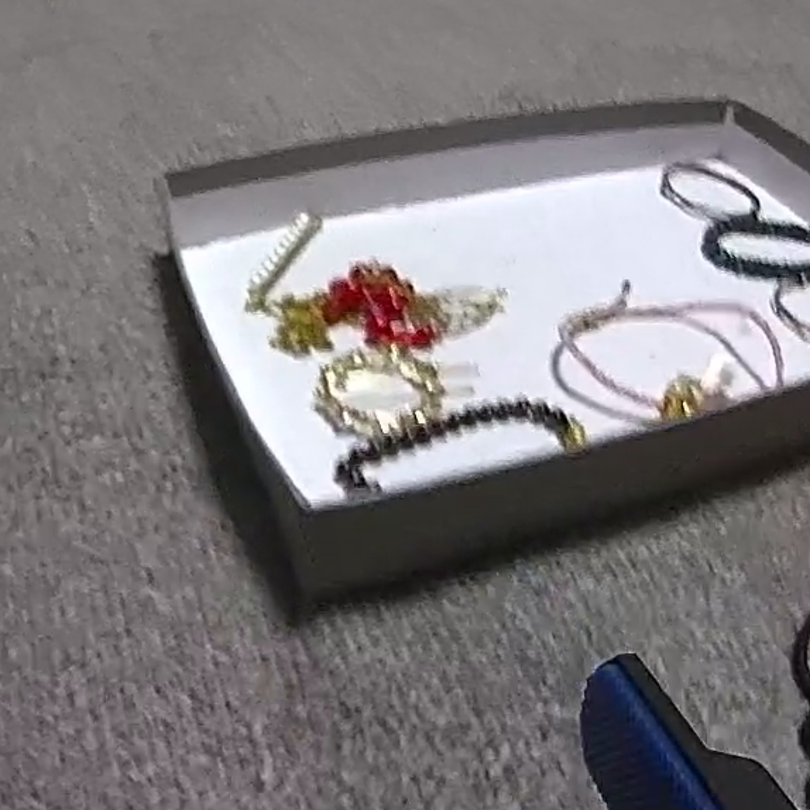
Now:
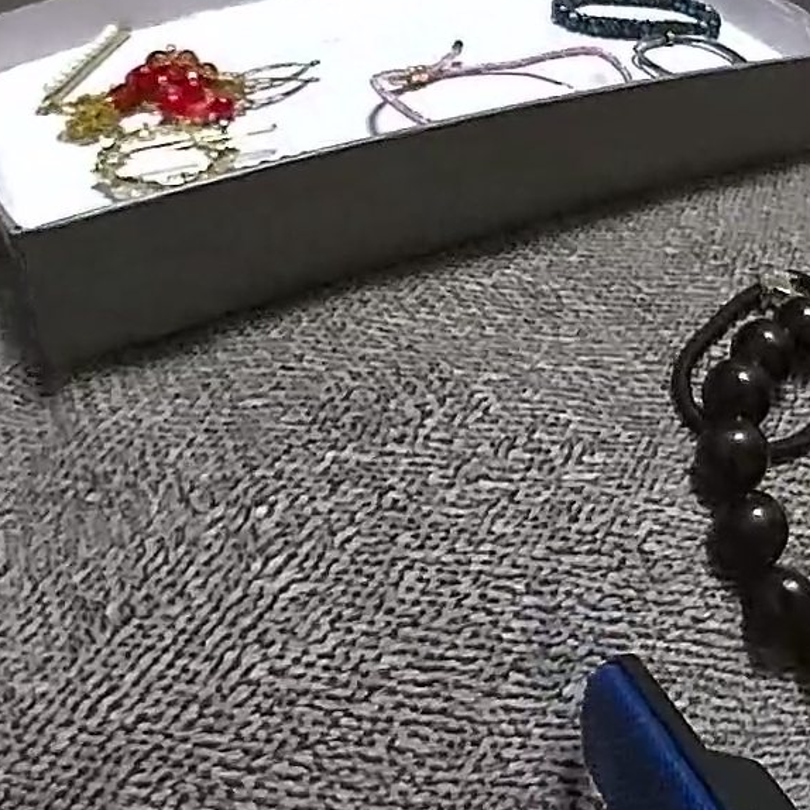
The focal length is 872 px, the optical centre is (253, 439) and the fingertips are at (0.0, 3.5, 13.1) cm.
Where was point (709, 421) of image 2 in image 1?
out of view
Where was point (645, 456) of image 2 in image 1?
[768, 716]
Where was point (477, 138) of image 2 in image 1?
[669, 438]
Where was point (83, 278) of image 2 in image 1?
[348, 545]
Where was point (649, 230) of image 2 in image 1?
[783, 501]
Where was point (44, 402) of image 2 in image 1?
[294, 632]
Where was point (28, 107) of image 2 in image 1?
[237, 302]
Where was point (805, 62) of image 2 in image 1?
out of view
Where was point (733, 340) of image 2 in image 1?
out of view
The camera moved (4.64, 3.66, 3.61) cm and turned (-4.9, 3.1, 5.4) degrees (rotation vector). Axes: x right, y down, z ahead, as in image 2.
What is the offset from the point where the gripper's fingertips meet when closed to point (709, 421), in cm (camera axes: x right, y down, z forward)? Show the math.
In image 1: out of view, so can't triangulate
Depth ~ 15.0 cm
Right of the camera ~ 8.7 cm
Down from the camera ~ -0.4 cm
From the fingertips = (right, down, depth) - fingertips = (8.7, -0.4, 15.0) - (0.0, 3.5, 13.1) = (8.7, -3.9, 1.9) cm
Between the fingers? no
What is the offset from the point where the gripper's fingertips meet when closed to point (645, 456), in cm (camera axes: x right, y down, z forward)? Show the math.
In image 1: (768, 716)
Lens distortion: too large to triangulate
Depth ~ 15.2 cm
Right of the camera ~ 7.4 cm
Down from the camera ~ 0.3 cm
From the fingertips = (right, down, depth) - fingertips = (7.4, 0.3, 15.2) - (0.0, 3.5, 13.1) = (7.4, -3.2, 2.1) cm
Between the fingers? no
